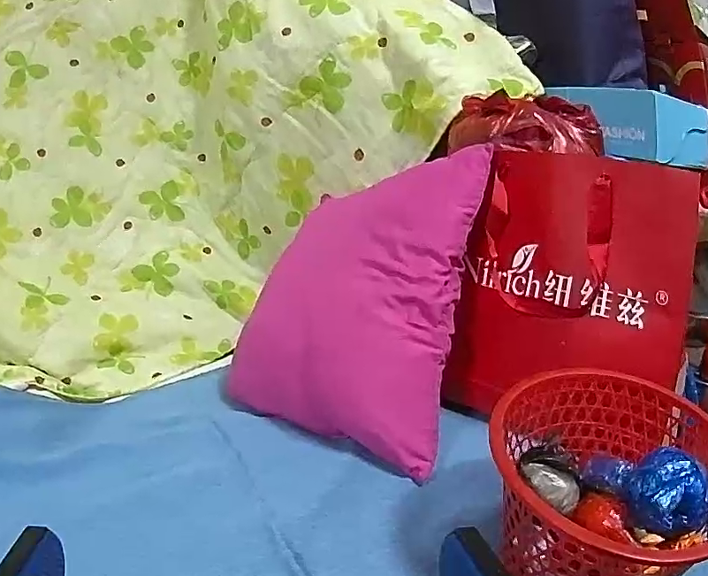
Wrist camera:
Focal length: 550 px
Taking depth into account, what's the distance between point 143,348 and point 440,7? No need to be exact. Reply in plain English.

roughly 90 cm

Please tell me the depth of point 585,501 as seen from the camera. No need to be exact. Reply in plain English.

About 37 cm from the camera.

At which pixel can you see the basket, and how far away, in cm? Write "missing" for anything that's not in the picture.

616,533, 33 cm

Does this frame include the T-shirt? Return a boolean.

false

